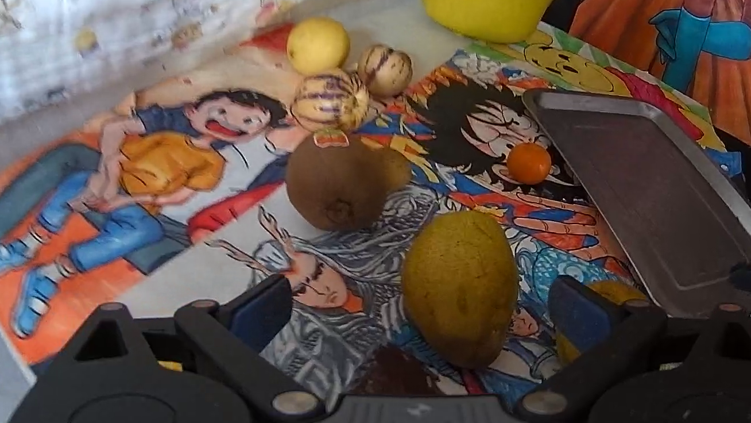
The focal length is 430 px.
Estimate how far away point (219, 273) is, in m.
0.188
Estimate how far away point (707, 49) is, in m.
0.756
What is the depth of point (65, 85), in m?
0.187
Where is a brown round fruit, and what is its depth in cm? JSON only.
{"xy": [336, 185], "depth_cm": 21.0}
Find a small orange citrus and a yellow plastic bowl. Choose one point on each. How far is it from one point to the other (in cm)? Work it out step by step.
Small orange citrus: at (527, 163), depth ≈ 30.9 cm
Yellow plastic bowl: at (484, 6), depth ≈ 50.1 cm
Offset in the image plane ≈ 20.3 cm
Depth offset = 50.1 − 30.9 = 19.2 cm
Straight-line distance = √(offset in the image plane² + depth offset²) = √(20.3² + 19.2²) = 27.9 cm
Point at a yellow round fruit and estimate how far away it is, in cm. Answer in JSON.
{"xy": [317, 45], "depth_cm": 35.5}
